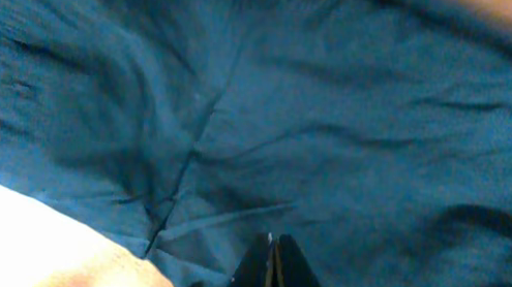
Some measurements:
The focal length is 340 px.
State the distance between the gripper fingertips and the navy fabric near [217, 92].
about 18.6 cm
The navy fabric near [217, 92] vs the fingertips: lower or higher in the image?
higher
